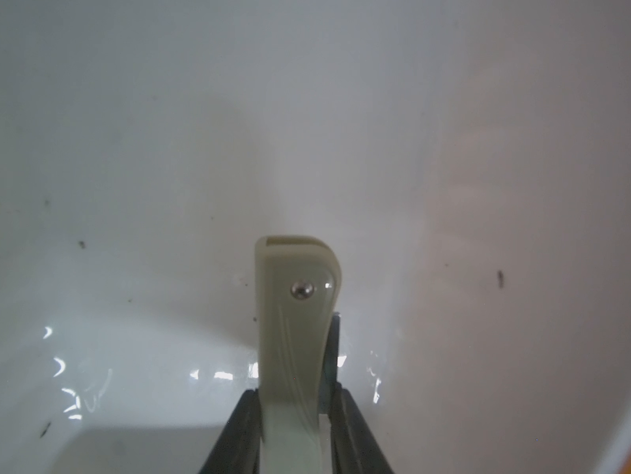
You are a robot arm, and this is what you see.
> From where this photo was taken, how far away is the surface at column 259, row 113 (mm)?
84 millimeters
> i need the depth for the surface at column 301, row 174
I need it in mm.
92 millimeters
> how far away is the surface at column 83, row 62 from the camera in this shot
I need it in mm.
72 millimeters
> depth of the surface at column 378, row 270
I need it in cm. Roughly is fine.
11 centimeters
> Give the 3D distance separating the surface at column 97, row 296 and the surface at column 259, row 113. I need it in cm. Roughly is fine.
8 centimeters
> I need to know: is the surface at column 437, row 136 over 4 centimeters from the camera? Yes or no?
Yes
